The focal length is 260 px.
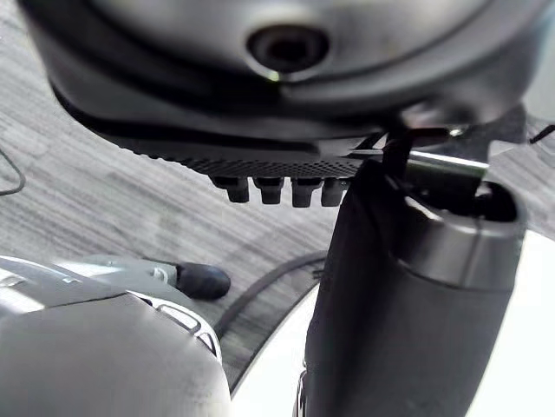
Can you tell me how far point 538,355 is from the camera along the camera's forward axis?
29.4cm

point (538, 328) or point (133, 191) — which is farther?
point (133, 191)

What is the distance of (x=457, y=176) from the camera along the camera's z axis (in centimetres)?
4.9

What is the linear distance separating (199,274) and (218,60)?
0.530 meters

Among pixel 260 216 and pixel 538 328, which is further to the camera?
pixel 260 216

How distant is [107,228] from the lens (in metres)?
0.519

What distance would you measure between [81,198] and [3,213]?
0.440 ft

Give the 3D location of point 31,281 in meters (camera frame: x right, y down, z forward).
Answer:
(-0.146, 0.033, 0.145)

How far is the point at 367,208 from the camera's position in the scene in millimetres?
50

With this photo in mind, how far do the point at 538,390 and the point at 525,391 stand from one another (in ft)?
0.075

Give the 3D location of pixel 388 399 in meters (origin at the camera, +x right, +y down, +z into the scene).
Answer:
(0.019, 0.032, 0.048)

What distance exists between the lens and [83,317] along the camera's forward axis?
9.4 cm

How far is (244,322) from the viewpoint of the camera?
0.552m

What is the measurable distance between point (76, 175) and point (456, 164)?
66.4cm

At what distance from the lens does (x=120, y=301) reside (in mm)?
115

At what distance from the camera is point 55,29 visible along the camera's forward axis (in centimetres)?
3.7

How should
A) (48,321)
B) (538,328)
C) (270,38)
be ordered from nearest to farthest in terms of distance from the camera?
(270,38), (48,321), (538,328)

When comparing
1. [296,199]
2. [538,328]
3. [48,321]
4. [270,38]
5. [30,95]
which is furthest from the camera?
[30,95]

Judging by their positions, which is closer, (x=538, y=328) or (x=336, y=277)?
(x=336, y=277)

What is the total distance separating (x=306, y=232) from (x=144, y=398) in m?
0.526

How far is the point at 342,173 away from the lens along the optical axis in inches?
3.24

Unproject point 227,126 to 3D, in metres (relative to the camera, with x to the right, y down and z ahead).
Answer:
(-0.012, -0.019, 0.051)

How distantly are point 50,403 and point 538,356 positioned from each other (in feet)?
1.434
